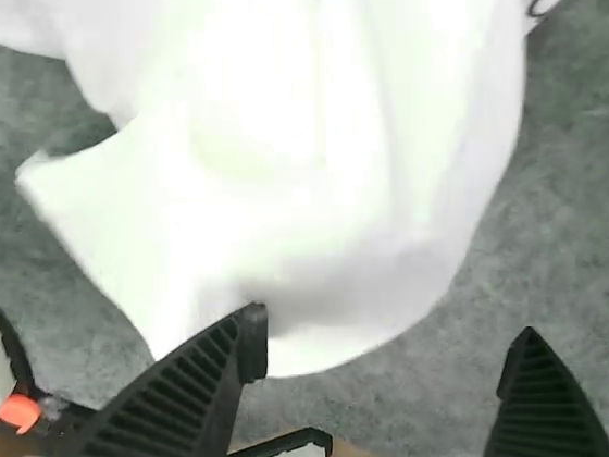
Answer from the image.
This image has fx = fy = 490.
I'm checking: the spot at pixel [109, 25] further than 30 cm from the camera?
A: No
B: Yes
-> A: No
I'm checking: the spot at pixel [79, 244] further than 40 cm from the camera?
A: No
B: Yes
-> A: No
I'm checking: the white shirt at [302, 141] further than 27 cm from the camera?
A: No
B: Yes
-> A: No
